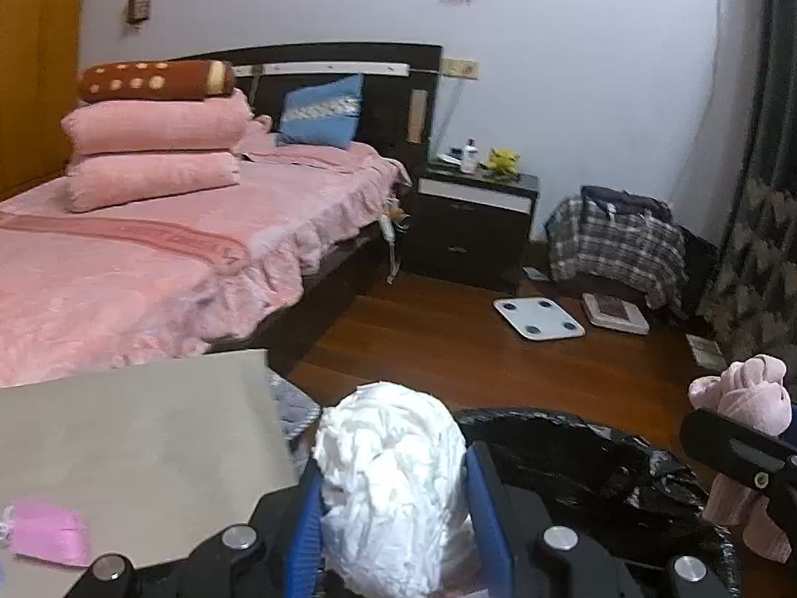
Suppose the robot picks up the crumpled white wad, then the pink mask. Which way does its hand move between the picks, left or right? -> left
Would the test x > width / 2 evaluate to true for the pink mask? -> no
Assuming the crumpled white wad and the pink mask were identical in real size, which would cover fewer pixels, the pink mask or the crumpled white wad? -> the pink mask
